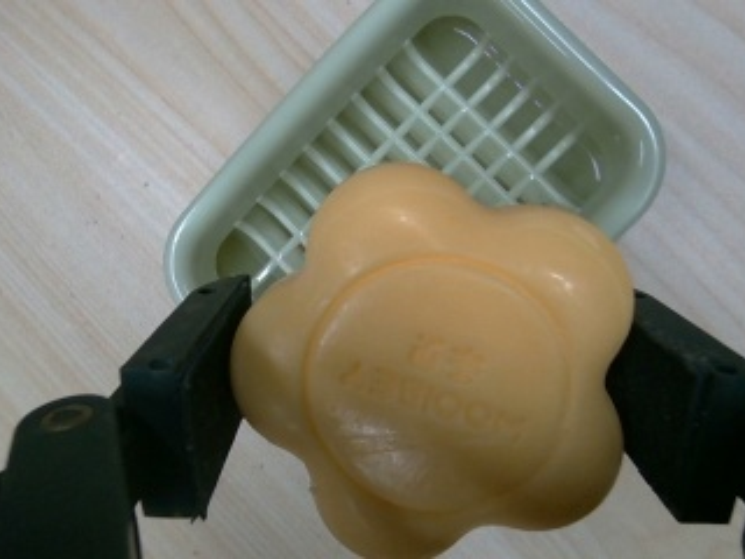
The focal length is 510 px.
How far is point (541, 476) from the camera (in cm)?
7.2
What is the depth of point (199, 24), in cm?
16.5
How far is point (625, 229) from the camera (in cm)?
12.2
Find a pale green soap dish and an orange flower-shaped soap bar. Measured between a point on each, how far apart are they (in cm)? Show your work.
Pale green soap dish: pixel (483, 105), depth ~ 14.2 cm
Orange flower-shaped soap bar: pixel (436, 359), depth ~ 7.0 cm
Difference across the image ~ 6.4 cm
Depth difference = 14.2 - 7.0 = 7.2 cm
Distance = sqrt(difference across the image**2 + depth difference**2) = sqrt(6.4**2 + 7.2**2) = 9.6 cm
